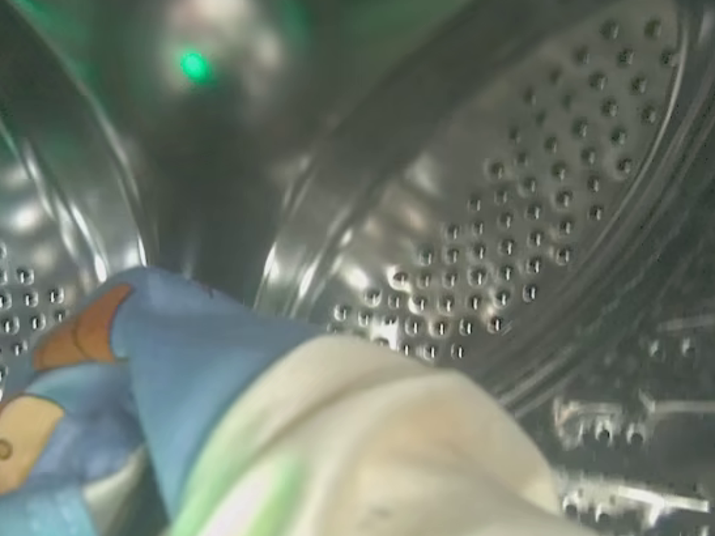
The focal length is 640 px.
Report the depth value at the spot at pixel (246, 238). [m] 0.304 m
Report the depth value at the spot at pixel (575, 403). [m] 0.349 m
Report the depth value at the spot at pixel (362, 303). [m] 0.345 m
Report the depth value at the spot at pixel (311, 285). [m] 0.330 m
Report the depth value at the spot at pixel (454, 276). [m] 0.350 m
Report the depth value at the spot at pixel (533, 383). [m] 0.362 m
